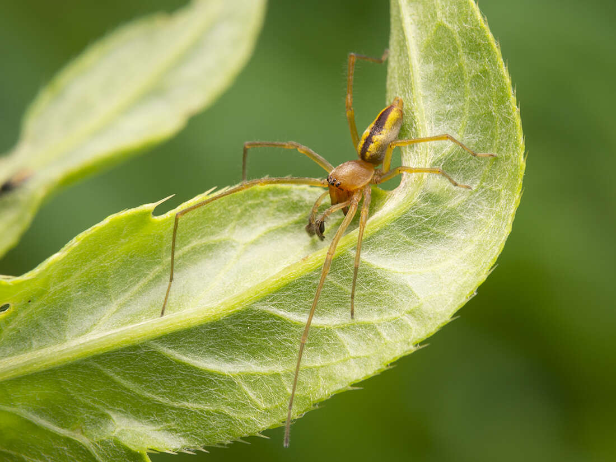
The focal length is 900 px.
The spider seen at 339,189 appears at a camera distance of 5.2 cm.
